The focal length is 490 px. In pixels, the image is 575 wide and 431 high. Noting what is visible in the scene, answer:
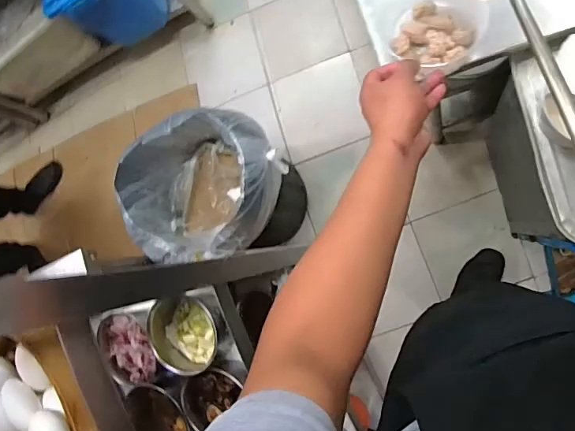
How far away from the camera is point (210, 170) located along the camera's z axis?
135.5 cm

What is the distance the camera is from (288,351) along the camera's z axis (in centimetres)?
42.6

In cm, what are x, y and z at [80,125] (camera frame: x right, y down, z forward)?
(-94.2, -34.9, 199.4)

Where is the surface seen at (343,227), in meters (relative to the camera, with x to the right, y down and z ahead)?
(0.054, 0.011, 0.468)

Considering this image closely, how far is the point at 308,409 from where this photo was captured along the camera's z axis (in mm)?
337

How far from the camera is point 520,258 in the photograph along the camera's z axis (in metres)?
1.35

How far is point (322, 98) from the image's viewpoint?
1.60 m

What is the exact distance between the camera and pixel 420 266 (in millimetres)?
1483

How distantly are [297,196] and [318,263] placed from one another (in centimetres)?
110.0

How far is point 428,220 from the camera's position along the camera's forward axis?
1.49 metres

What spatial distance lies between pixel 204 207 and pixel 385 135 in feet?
3.11

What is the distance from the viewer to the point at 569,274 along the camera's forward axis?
0.99 meters

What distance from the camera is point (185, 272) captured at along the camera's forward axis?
2.390ft

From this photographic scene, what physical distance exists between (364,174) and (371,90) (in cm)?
11.8

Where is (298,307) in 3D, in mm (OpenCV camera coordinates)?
(7, 84, 447)
